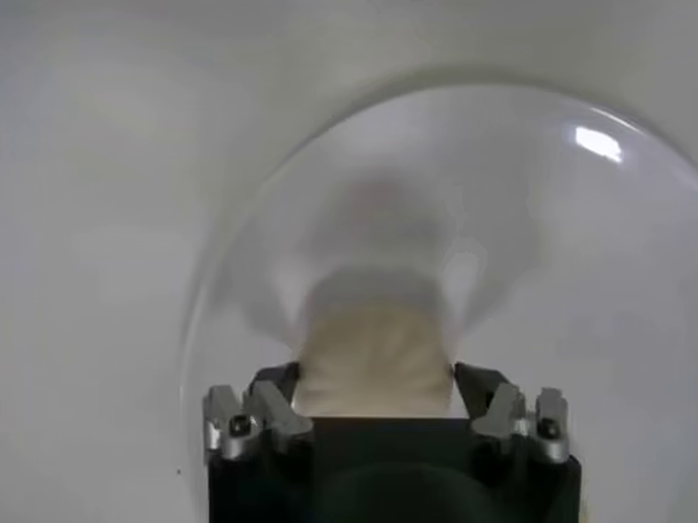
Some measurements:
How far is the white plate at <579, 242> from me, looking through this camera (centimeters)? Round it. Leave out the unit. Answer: 26
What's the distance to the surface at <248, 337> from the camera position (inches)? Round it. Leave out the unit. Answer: 10
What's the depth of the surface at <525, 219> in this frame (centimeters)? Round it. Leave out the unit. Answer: 25
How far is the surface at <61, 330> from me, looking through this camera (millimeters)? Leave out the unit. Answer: 247
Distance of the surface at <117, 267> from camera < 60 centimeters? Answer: yep
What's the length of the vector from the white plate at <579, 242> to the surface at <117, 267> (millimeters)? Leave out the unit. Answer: 252
